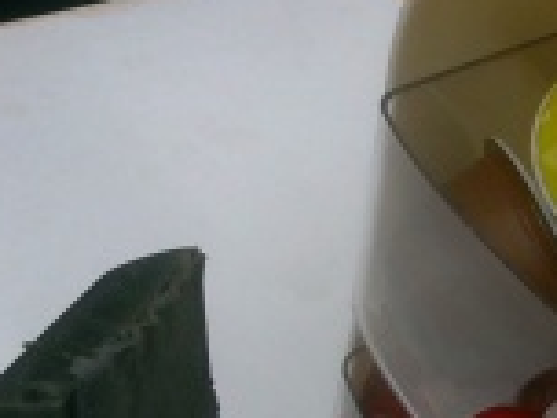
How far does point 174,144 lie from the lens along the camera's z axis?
15.25 inches

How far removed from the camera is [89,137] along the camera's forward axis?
389 mm

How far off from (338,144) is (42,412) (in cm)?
33.3

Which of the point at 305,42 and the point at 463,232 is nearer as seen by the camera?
the point at 463,232

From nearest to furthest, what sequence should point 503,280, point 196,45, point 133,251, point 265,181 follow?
point 503,280, point 133,251, point 265,181, point 196,45

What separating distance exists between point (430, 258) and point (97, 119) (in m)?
0.279

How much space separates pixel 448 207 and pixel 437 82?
0.025m

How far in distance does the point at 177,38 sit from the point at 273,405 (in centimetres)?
23.8

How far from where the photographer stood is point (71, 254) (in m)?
0.336

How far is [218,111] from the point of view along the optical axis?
0.407 m

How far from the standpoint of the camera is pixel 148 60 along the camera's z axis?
434mm

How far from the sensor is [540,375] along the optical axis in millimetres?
132

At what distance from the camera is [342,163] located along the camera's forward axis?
0.382 m

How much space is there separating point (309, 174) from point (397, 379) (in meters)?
0.216

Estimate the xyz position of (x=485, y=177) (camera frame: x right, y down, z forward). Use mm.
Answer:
(41, -6, 152)

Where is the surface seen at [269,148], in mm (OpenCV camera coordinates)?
(-3, -29, 389)

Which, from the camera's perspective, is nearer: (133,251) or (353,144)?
(133,251)

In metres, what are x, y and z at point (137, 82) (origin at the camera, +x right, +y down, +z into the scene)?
(-0.068, -0.063, 0.420)

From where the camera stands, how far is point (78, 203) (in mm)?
357

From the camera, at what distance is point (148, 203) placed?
35.8 cm

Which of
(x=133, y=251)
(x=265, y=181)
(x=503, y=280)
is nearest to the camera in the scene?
(x=503, y=280)

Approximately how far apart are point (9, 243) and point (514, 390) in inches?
9.89

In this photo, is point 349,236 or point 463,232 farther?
point 349,236
